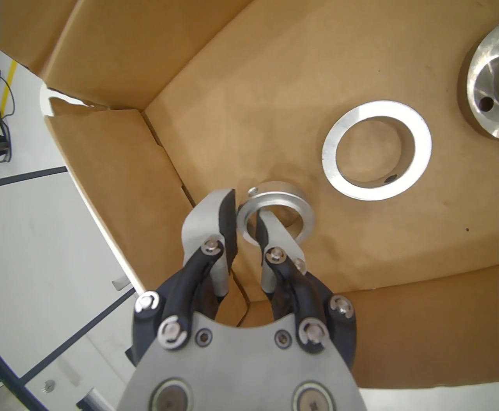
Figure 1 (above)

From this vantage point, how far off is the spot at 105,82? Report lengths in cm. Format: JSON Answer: {"value_cm": 12.1}
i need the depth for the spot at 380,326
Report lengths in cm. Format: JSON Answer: {"value_cm": 10.6}
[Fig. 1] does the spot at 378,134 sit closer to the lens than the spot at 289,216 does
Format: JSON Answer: {"value": true}
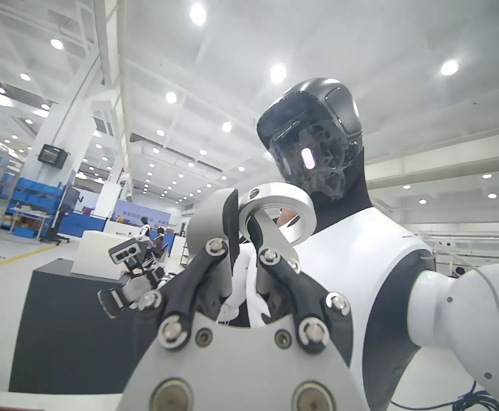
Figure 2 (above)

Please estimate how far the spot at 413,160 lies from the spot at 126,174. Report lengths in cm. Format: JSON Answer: {"value_cm": 964.2}
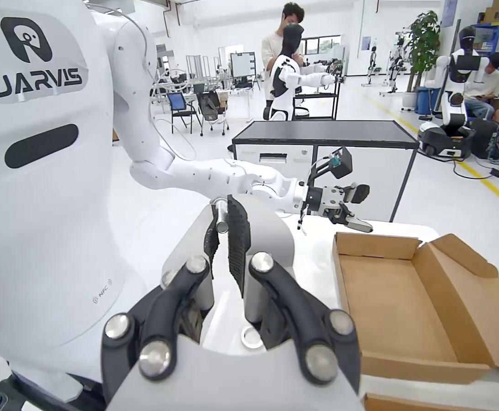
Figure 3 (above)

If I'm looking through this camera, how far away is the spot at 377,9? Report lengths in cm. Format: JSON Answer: {"value_cm": 422.3}
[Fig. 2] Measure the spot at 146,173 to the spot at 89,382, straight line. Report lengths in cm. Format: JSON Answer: {"value_cm": 749.0}
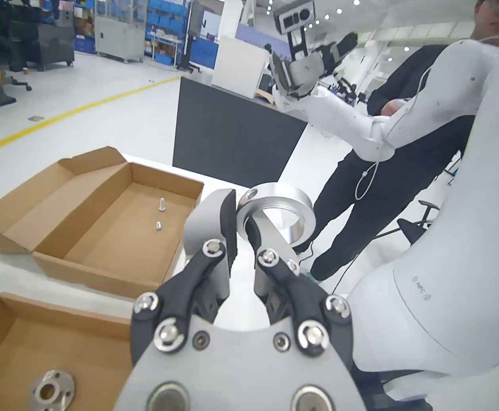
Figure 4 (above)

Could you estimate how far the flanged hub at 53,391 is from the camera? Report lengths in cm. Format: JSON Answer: {"value_cm": 19.6}
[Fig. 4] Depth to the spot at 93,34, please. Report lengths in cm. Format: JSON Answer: {"value_cm": 404.1}
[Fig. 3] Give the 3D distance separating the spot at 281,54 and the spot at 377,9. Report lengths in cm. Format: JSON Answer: {"value_cm": 437.5}
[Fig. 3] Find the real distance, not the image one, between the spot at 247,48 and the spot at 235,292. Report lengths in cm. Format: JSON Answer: {"value_cm": 602.8}
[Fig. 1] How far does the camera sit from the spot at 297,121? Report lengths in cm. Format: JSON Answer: {"value_cm": 11.4}
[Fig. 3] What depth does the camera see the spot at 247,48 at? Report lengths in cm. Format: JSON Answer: {"value_cm": 514.4}
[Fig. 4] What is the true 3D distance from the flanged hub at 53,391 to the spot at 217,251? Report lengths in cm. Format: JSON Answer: {"value_cm": 34.7}
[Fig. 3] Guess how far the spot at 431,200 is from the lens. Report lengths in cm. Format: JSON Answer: {"value_cm": 215.7}
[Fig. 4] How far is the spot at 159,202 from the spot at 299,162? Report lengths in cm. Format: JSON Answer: {"value_cm": 285.7}
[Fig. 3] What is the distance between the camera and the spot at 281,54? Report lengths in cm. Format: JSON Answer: {"value_cm": 169.6}
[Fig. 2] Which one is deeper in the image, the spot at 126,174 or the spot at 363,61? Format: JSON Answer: {"value": "spot at 126,174"}
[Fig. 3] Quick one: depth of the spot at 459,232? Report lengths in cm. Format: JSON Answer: {"value_cm": 175.3}
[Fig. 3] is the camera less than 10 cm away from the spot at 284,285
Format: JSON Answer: {"value": true}
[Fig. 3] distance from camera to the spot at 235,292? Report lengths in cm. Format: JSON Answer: {"value_cm": 53.6}
